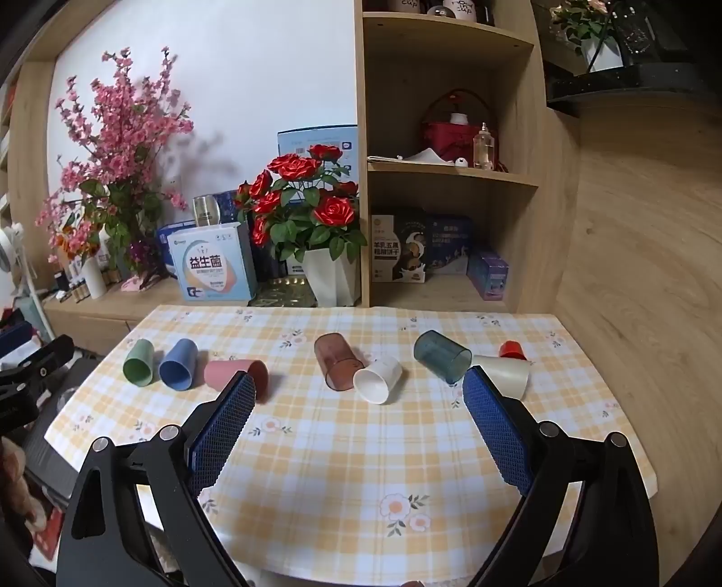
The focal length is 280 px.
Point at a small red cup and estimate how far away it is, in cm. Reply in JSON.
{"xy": [513, 350], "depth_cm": 45.8}
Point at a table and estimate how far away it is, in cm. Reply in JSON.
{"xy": [361, 519], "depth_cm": 26.3}
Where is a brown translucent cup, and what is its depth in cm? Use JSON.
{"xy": [336, 362], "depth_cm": 43.5}
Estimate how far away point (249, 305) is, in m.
0.79
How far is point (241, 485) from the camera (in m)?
0.30
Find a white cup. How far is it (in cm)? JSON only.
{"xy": [378, 379], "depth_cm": 43.7}
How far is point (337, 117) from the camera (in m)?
0.78
